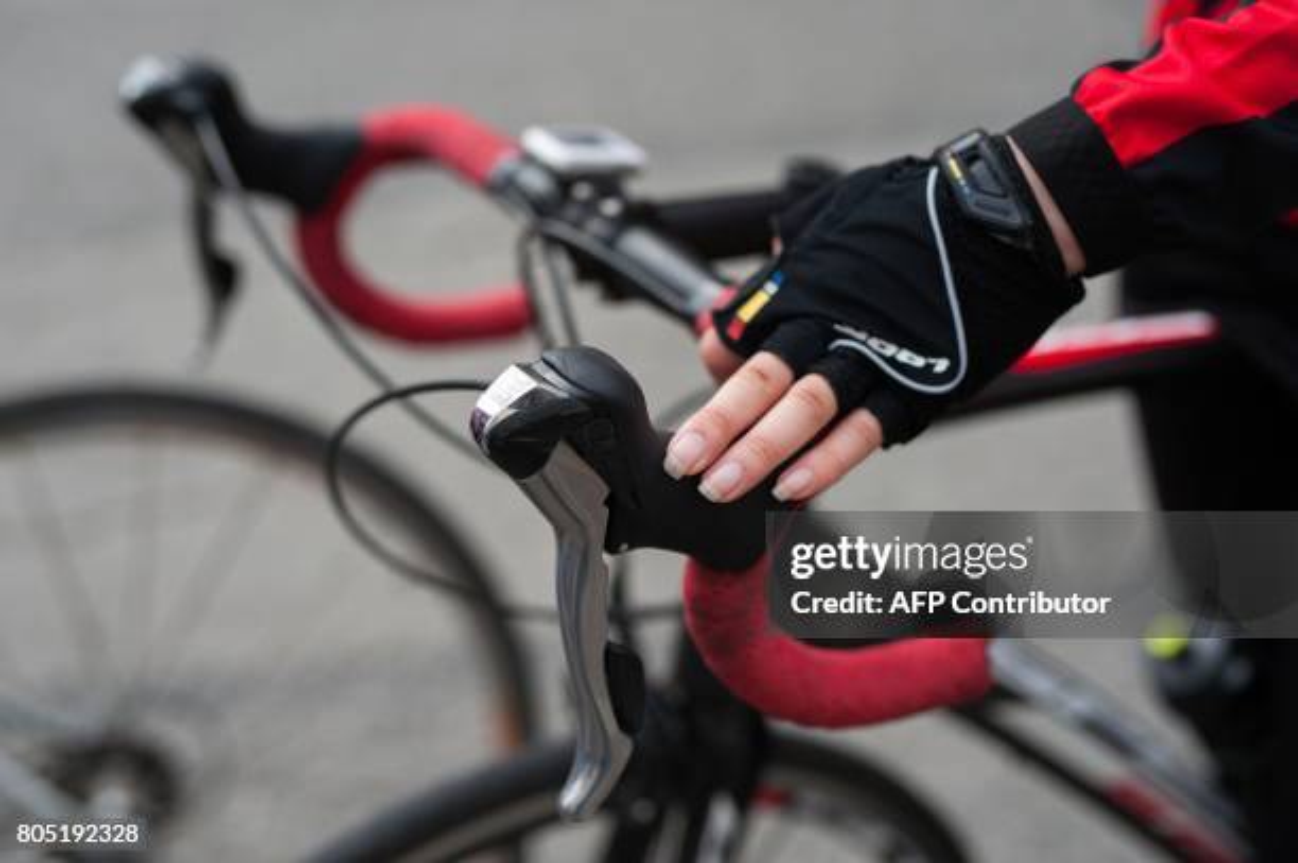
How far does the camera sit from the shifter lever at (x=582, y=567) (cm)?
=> approximately 74.7 cm
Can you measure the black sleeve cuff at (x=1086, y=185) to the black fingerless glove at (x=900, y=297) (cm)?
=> approximately 8.3 cm
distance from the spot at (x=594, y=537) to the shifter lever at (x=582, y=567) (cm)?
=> approximately 1.2 cm
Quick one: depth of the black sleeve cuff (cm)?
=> approximately 79.1 cm
